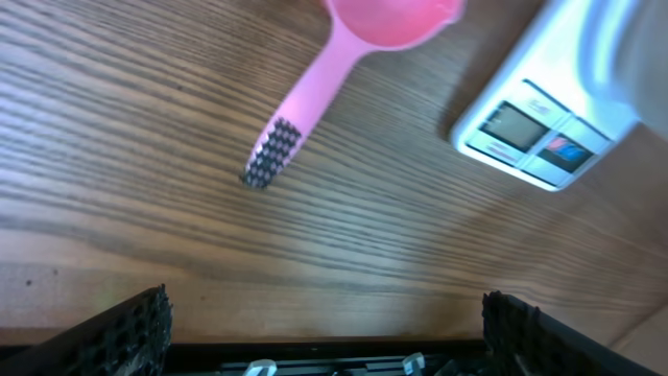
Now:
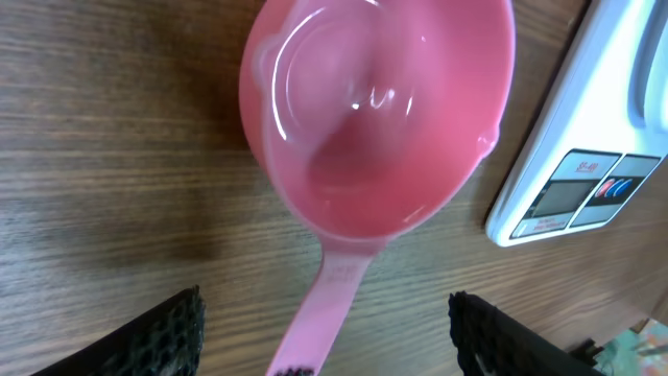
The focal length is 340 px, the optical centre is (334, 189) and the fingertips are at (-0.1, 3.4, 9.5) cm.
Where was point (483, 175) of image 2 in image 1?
[458, 85]
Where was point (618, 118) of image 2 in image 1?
[568, 72]
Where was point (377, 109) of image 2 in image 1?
out of view
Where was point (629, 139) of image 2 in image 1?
[580, 101]
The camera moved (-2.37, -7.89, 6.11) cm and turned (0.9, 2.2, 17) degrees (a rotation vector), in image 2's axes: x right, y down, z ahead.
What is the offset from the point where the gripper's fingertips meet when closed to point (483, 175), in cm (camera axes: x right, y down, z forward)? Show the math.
In image 1: (458, 85)
Lens distortion: small
Without the rotation = (458, 85) rotated by (-0.9, -2.2, -17) degrees = (409, 63)
Shift in y = 63 - 175 = -112 px
Pixels from centre = 63 - 189 = -126 px
Depth = (focal length × move down - pixels from centre × move ahead) / shift = (340 × (-7.89) - (-126) × 6.11) / (-112) = (-2682.6 - (-769.86)) / (-112) = -1912.74 / (-112) = 17.1 cm
Right of the camera = (x - centre x) × depth / focal length = (483 - 334) × 17.1 / 340 = 7.5 cm
Down from the camera = (y - centre y) × depth / focal length = (175 - 189) × 17.1 / 340 = -0.7 cm
From the fingertips = (right, down, depth) - fingertips = (7.5, -0.7, 17.1) - (-0.1, 3.4, 9.5) = (7.6, -4.1, 7.6) cm
Between the fingers? no
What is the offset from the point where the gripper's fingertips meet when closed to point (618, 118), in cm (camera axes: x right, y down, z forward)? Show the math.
In image 1: (568, 72)
Lens distortion: small
Without the rotation = (568, 72) rotated by (-0.9, -2.2, -17) degrees = (506, 21)
Shift in x = 506 - 618 = -112 px
Pixels from centre = 506 - 334 = 172 px
Depth = (focal length × move right - pixels from centre × move ahead) / shift = (340 × (-2.37) - 172 × 6.11) / (-112) = (-805.8 - 1050.92) / (-112) = -1856.72 / (-112) = 16.6 cm
Right of the camera ≈ 14.1 cm
Down from the camera ≈ -3.5 cm
From the fingertips = (right, down, depth) - fingertips = (14.1, -3.5, 16.6) - (-0.1, 3.4, 9.5) = (14.2, -6.9, 7.1) cm
Between the fingers? no
